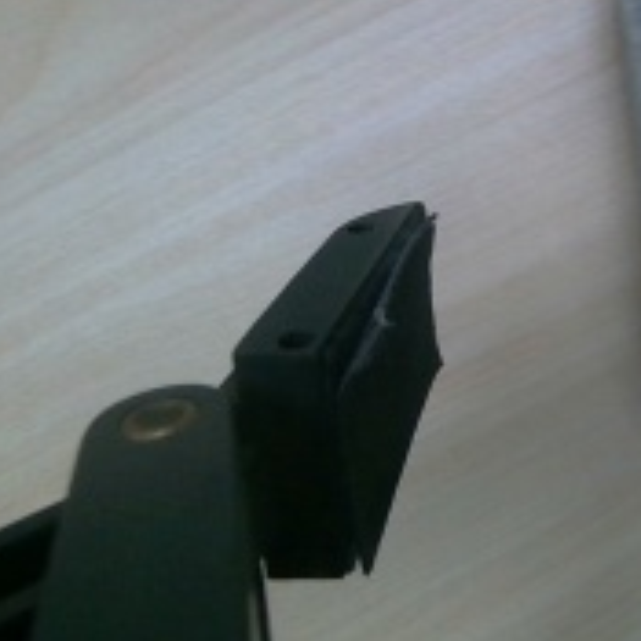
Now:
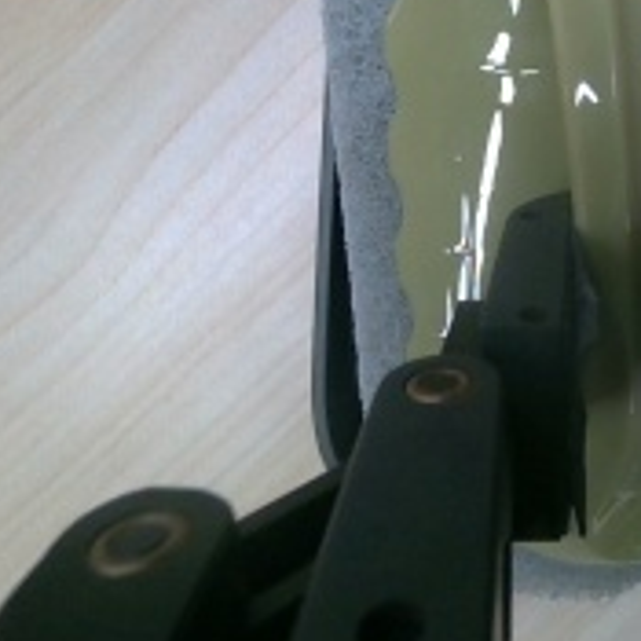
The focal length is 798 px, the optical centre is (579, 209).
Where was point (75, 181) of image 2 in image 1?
out of view
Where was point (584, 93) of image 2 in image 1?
moved
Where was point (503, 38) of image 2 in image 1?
moved
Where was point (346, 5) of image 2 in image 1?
moved
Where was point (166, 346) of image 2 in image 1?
out of view
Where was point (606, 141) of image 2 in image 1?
moved
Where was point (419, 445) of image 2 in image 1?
on the gripper
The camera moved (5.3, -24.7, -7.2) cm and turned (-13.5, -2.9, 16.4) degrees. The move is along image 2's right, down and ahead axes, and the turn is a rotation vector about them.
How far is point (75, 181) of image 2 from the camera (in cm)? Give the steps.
Same point in image 1: out of view, so can't triangulate
Depth by eye ≈ 20.2 cm
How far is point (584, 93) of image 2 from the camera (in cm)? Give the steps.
Same point in image 1: it moved, so can't triangulate
Depth by eye ≈ 9.0 cm
